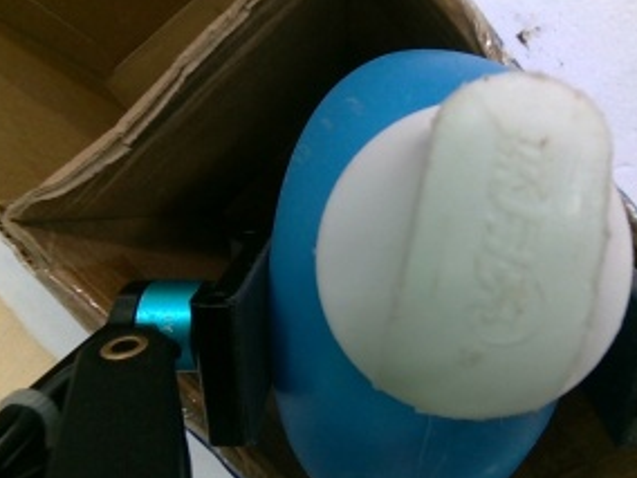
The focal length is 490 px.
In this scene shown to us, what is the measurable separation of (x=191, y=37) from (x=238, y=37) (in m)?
0.179

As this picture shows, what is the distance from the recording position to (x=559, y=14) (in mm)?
246

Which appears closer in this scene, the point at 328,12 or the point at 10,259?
the point at 328,12

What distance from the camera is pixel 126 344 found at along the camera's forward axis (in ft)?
0.245

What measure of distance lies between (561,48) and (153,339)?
25.9 cm

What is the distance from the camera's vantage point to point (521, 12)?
0.248 m

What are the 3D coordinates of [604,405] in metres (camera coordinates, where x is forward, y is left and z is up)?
(0.083, -0.052, -0.031)

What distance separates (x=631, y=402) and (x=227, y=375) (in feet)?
0.219

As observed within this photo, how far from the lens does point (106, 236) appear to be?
132mm

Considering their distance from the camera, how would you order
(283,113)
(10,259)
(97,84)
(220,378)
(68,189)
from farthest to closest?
1. (10,259)
2. (97,84)
3. (283,113)
4. (68,189)
5. (220,378)

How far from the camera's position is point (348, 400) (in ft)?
0.268

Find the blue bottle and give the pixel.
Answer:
[337,313]

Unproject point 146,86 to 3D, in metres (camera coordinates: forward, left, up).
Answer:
(0.266, 0.089, 0.080)

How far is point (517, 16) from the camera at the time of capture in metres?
0.248

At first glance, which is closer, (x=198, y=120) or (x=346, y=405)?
(x=346, y=405)

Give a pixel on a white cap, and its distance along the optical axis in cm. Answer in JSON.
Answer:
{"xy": [483, 245], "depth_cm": 5.8}

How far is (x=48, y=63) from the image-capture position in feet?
0.679

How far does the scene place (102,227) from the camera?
13.4 cm

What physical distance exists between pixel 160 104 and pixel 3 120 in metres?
0.064
